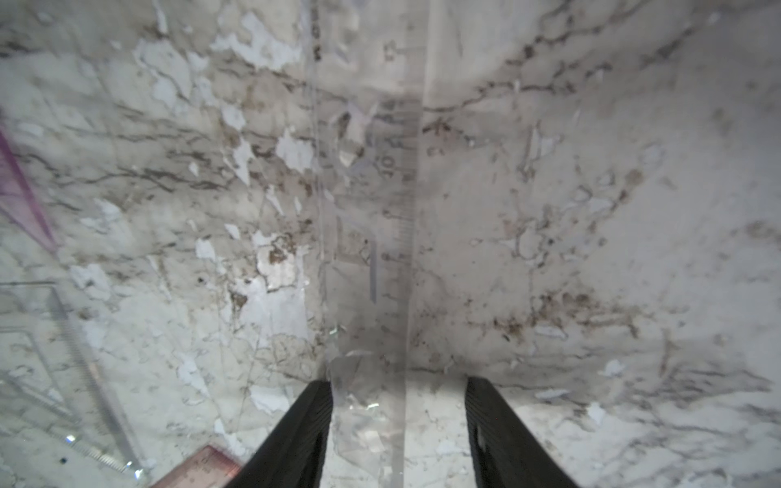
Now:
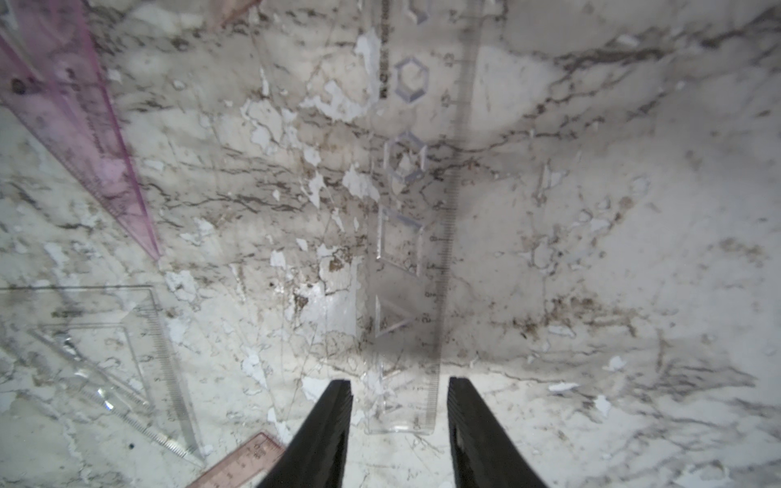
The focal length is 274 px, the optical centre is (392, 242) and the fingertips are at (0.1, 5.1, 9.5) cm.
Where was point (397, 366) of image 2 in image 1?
[357, 373]
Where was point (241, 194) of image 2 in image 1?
[148, 168]
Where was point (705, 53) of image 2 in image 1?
out of view
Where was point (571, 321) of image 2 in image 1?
[563, 321]
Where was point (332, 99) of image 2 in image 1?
[253, 38]
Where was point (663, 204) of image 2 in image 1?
[680, 179]
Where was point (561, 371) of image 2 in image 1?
[549, 377]
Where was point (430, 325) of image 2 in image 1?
[394, 327]
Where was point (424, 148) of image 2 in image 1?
[376, 106]
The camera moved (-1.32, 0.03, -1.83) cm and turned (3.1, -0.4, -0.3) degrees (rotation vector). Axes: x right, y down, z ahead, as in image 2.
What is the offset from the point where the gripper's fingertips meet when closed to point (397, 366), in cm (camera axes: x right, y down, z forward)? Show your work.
Match in image 1: (357, 373)
Lens distortion: small
Corrected for the turn = (357, 373) rotated by (-3.1, 0.4, 0.3) degrees = (357, 391)
Disparity in x = 357 - 397 = -40 px
Pixels from centre = 357 - 392 = -35 px
Depth = (focal length * move right - pixels from centre * move ahead) / disparity = (274 * (-1.32) - (-35) * (-1.83)) / (-40) = (-361.68 - 64.05) / (-40) = -425.73 / (-40) = 10.6 cm
Right of the camera ≈ 0.2 cm
Down from the camera ≈ 4.5 cm
From the fingertips = (right, down, depth) - fingertips = (0.2, 4.5, 10.6) - (0.1, 5.1, 9.5) = (0.1, -0.6, 1.1) cm
Between the fingers? maybe
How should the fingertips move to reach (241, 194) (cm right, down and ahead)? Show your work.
Match in image 1: (148, 168)
Lens distortion: small
Corrected for the turn = (148, 168) rotated by (-3.1, 0.4, 0.3) degrees = (155, 183)
Disparity in x = 155 - 241 = -86 px
Pixels from centre = 155 - 392 = -237 px
Depth = (focal length * move right - pixels from centre * move ahead) / disparity = (274 * (-1.32) - (-237) * (-1.83)) / (-86) = (-361.68 - 433.71) / (-86) = -795.39 / (-86) = 9.2 cm
Right of the camera = (x - centre x) * depth / focal length = (241 - 392) * 9.2 / 274 = -5.1 cm
Down from the camera = (y - centre y) * depth / focal length = (194 - 242) * 9.2 / 274 = -1.6 cm
From the fingertips = (right, down, depth) - fingertips = (-5.1, -1.6, 9.2) - (0.1, 5.1, 9.5) = (-5.2, -6.7, -0.3) cm
Between the fingers? no
